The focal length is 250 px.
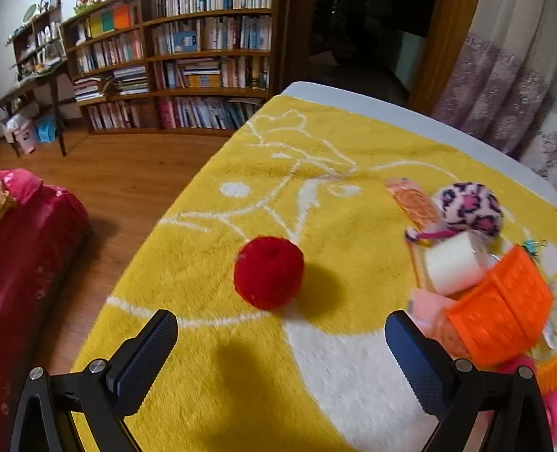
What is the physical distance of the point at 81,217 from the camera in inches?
34.21

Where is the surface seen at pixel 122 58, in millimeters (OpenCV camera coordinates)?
(-1018, -1120, 1149)

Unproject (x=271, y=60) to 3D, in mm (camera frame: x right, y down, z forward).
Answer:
(-41, -877, 1129)

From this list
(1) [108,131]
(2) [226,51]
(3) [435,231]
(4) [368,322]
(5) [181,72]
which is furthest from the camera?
(1) [108,131]

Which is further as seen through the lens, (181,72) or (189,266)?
(181,72)

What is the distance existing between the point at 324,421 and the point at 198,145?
157.1 cm

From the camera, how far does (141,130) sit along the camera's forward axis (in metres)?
1.558

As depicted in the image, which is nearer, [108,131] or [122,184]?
[122,184]

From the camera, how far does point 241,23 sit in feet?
3.315

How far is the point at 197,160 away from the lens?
135.1 centimetres

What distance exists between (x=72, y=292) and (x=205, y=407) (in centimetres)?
109.0

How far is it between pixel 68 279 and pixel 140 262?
42.59 inches

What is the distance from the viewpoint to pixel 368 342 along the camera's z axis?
131 mm

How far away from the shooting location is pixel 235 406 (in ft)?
0.336

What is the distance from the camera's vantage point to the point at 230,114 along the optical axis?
1.444 m

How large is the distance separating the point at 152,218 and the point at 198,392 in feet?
3.610

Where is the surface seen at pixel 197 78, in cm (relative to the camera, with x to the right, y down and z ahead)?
(-48.6, -89.6, 128.0)

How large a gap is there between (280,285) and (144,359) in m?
0.074

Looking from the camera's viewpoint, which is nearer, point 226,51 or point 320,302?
point 320,302

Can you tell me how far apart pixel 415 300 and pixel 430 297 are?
12 millimetres

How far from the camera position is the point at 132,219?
41.35 inches

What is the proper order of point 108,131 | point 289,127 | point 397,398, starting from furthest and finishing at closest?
point 108,131 → point 289,127 → point 397,398

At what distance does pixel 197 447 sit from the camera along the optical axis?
0.083m
